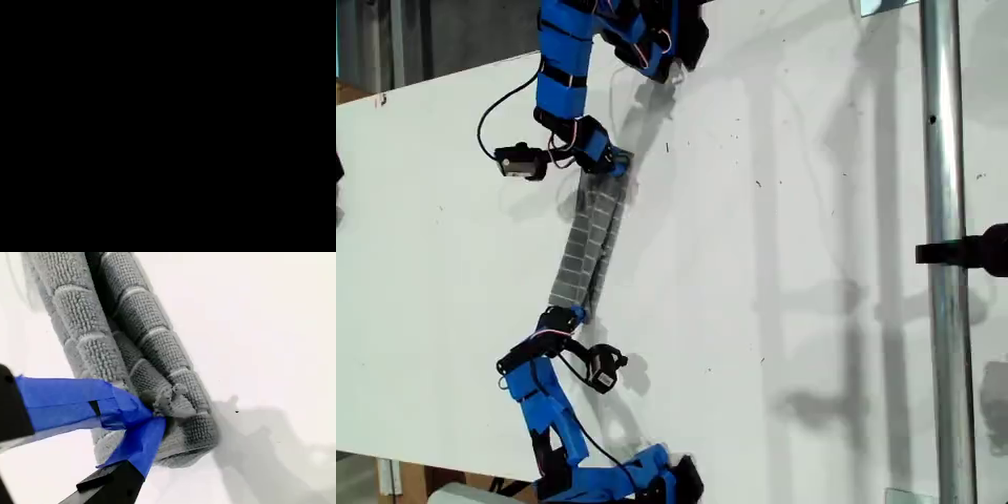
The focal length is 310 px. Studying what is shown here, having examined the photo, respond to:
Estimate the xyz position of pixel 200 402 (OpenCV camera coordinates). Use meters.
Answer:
(0.017, 0.012, 0.159)

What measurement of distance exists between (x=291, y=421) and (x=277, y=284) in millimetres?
59

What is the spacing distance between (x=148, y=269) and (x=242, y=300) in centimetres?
5.8

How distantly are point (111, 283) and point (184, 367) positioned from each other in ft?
0.206

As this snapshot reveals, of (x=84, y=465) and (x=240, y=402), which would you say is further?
(x=84, y=465)

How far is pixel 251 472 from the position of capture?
0.154 metres

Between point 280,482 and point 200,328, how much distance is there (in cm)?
8.4

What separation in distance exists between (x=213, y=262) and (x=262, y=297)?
0.030 m

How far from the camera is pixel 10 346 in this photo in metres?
0.280

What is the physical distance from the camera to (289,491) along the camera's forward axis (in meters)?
0.144

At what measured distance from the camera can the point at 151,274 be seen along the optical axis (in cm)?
17.1

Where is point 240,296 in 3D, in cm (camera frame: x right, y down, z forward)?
(3.3, -3.7, 14.2)

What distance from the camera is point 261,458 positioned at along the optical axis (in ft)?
0.491

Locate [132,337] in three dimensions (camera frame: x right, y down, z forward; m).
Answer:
(-0.019, -0.023, 0.178)

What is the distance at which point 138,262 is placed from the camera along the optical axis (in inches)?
6.87

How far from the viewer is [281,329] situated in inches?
5.23

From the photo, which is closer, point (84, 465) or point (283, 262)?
point (283, 262)

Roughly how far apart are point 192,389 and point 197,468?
0.161 ft

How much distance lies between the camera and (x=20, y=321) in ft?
0.859

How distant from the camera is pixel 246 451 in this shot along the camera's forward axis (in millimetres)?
154

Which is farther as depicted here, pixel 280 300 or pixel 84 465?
pixel 84 465
